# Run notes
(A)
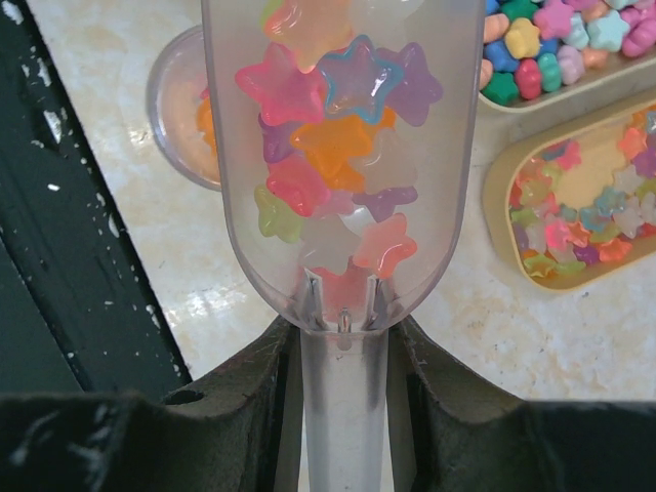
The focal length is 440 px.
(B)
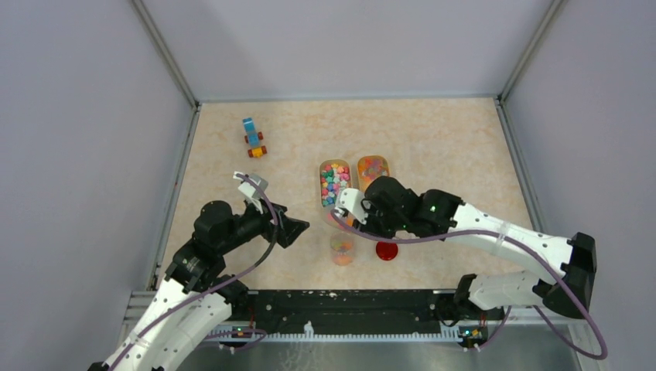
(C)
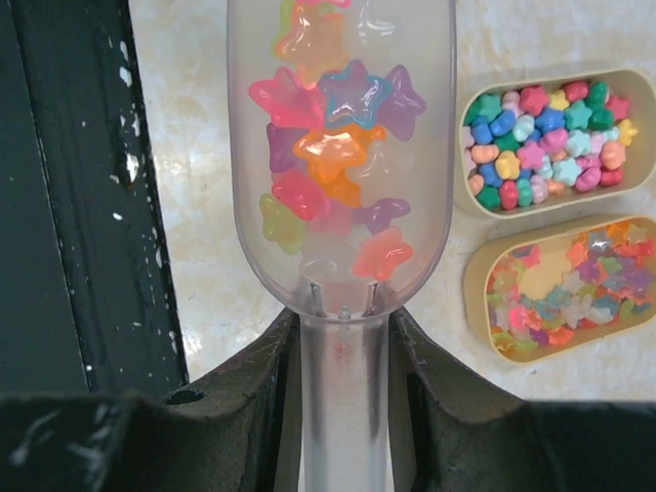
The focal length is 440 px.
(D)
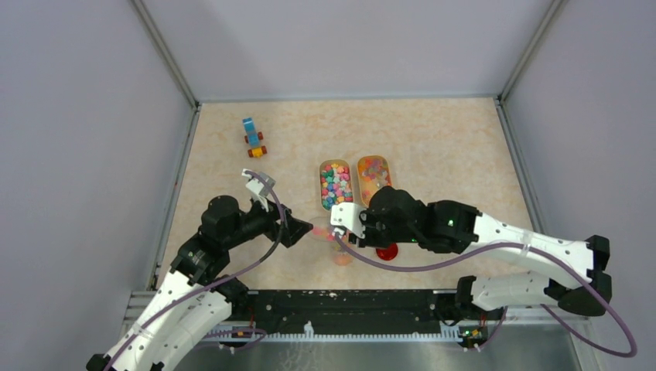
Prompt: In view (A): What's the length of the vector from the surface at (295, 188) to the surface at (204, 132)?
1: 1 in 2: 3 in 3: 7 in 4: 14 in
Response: 2

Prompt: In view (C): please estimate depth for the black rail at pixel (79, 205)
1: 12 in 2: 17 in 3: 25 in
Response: 1

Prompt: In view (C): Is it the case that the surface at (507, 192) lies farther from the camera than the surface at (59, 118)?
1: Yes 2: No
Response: 1

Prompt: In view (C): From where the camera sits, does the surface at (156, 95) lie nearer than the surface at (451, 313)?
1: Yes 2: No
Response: 1

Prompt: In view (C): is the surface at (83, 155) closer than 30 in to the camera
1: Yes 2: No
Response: 1

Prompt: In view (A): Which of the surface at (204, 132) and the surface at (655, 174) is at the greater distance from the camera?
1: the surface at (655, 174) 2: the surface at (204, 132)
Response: 1

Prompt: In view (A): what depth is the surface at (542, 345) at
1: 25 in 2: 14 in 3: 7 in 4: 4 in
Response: 2

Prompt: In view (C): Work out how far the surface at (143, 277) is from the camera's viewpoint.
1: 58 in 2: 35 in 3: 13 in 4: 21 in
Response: 3

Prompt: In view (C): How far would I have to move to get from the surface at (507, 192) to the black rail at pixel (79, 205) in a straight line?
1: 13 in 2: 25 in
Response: 1

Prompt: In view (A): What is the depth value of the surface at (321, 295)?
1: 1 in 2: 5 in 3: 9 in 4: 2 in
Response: 2

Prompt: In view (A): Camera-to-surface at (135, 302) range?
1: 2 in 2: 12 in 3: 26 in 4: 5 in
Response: 2

